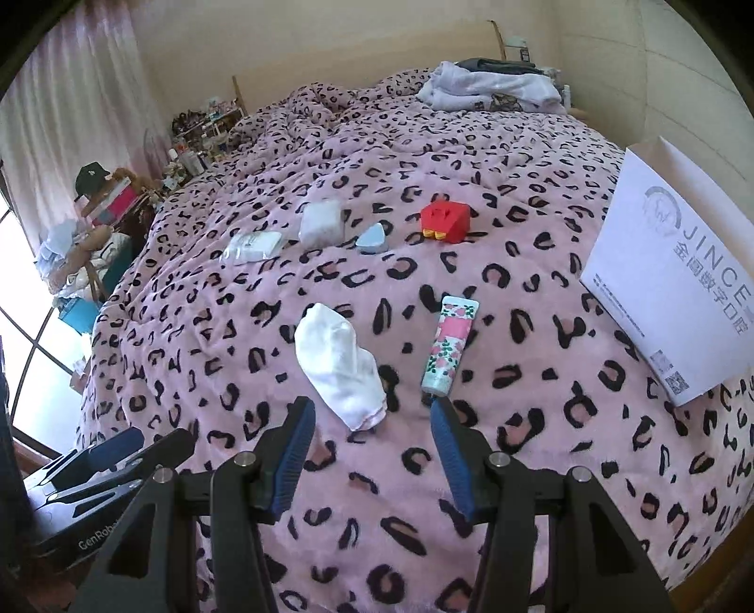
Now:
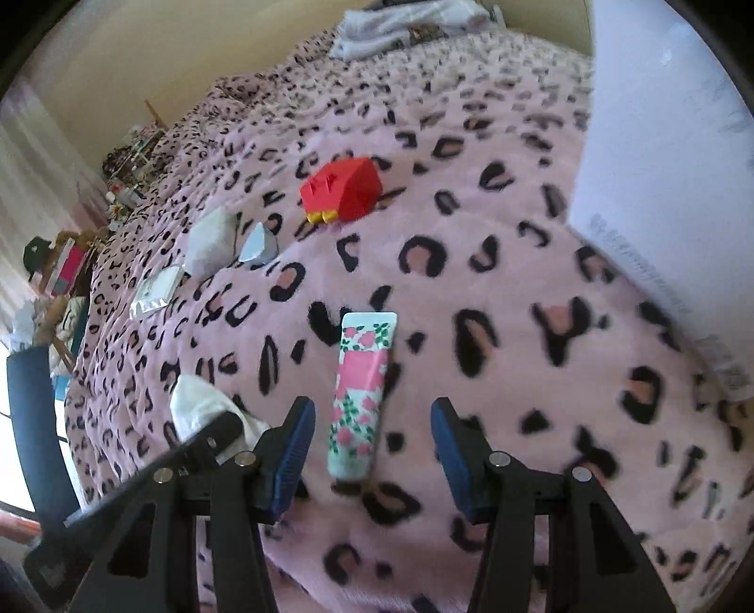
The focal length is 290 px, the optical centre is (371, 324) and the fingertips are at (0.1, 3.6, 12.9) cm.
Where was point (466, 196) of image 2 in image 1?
[525, 248]
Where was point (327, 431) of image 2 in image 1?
[425, 361]
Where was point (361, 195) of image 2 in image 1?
[460, 229]
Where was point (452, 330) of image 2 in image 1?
[509, 318]
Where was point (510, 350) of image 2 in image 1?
[539, 334]
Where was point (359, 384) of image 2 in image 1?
[454, 334]
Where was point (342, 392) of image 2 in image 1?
[442, 337]
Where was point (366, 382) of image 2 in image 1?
[458, 334]
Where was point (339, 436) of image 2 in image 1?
[437, 362]
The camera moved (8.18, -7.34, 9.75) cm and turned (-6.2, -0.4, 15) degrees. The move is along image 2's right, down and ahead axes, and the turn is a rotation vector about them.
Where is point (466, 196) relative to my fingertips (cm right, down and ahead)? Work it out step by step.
Match in image 1: (525, 248)
Lens distortion: too large to triangulate
Depth ≈ 19.1 cm
Right of the camera ≈ 7.0 cm
Down from the camera ≈ -9.5 cm
Offset = (right, down, depth) − fingertips = (7.0, -9.5, 19.1) − (0.1, 3.6, 12.9) = (6.9, -13.1, 6.2) cm
Is that point where the fingertips would close? no
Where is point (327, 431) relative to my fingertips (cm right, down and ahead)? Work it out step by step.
Match in image 1: (425, 361)
Lens distortion: small
Without the rotation = (425, 361) rotated by (6.2, 0.4, -15) degrees = (430, 314)
Shift in y = 314 − 431 = -117 px
Pixels from centre = 314 − 324 = -10 px
Depth = (focal length × move down − pixels from centre × move ahead) ÷ shift = (290 × (-7.34) − (-10) × 9.75) ÷ (-117) = (-2128.6 − (-97.5)) ÷ (-117) = -2031.1 ÷ (-117) = 17.4 cm
Right of the camera ≈ -2.8 cm
Down from the camera ≈ 6.8 cm
Offset = (right, down, depth) − fingertips = (-2.8, 6.8, 17.4) − (0.1, 3.6, 12.9) = (-2.9, 3.2, 4.5) cm
Is that point where the fingertips would close? no
